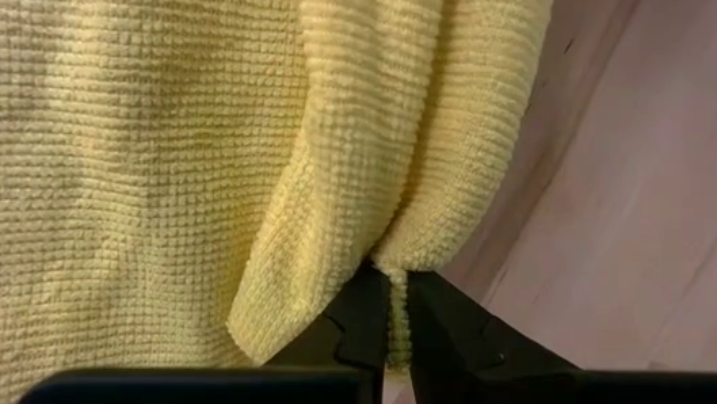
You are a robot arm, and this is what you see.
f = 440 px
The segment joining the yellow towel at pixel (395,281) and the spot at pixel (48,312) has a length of 0.08 meters.
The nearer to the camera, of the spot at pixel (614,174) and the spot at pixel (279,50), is the spot at pixel (279,50).
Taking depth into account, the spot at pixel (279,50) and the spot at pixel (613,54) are 0.09 meters apart.
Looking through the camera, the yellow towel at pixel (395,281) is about 0.10 meters away.
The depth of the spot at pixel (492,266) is 0.13 meters.
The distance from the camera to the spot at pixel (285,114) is 0.11 meters.
